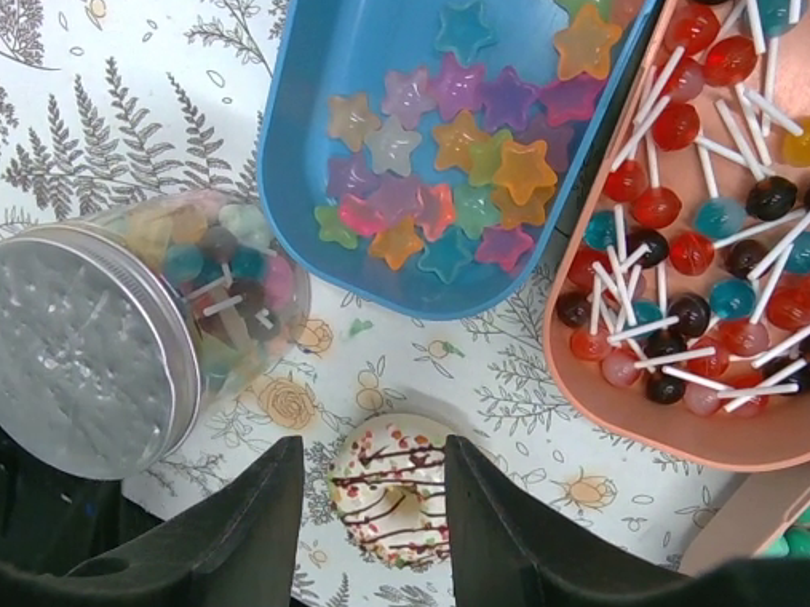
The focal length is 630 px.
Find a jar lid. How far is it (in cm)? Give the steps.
Location: (75, 339)
Edge pixels: (19, 235), (138, 472)
Apparent size = √((138 - 19)² + (472 - 235)²) = 265 px
Actual size ≈ 8.2 cm
Distance = focal length · actual size / apparent size = 630 · 8.2 / 265 = 19.5 cm
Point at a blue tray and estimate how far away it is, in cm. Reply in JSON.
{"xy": [355, 31], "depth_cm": 22.2}
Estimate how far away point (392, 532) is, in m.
0.28
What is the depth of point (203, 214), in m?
0.24
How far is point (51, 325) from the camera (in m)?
0.19
